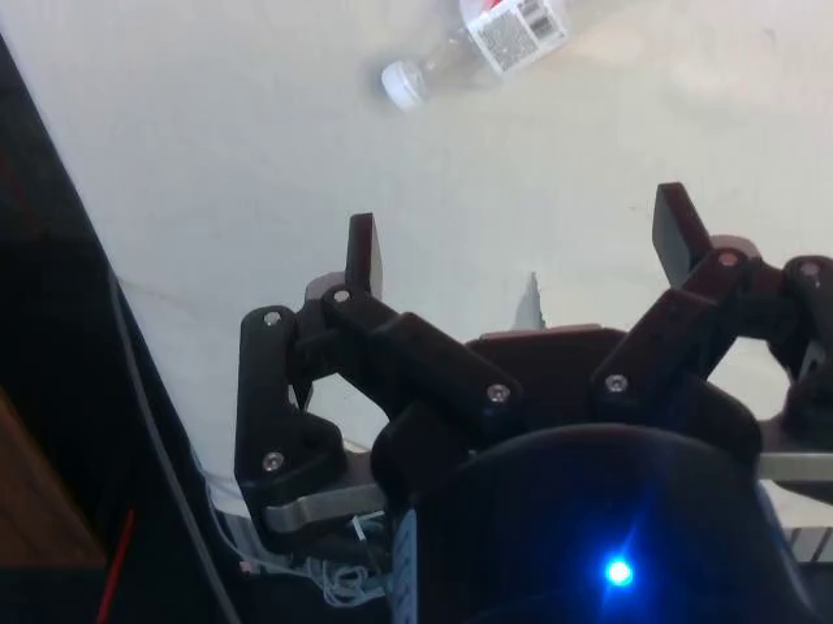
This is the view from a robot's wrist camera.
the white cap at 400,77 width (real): 0.025 m
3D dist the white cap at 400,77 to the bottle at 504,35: 0.079 m
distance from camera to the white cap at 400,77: 0.526 m
